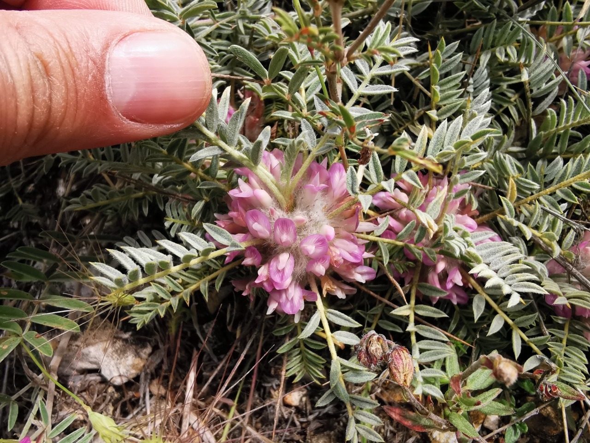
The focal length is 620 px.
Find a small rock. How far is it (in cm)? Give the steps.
Location: (105, 354)
Edges: (65, 353), (149, 356)
Span in the image = √((149 − 65)² + (356 − 353)²) = 84 px
True span ≈ 1.9 cm
Depth = focal length × true span ÷ span in the image = 620 × 1.9 ÷ 84 = 14.0 cm
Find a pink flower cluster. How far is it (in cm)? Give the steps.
Location: (297, 234)
Edges: (247, 168), (341, 297)
Span in the image = √((341 − 247)² + (297 − 168)²) = 160 px
True span ≈ 2.8 cm
Depth = focal length × true span ÷ span in the image = 620 × 2.8 ÷ 160 = 10.8 cm
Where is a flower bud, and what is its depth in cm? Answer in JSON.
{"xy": [400, 365], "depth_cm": 10.3}
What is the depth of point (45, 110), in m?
0.099
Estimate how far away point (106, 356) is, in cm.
13.8
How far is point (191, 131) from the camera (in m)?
0.105
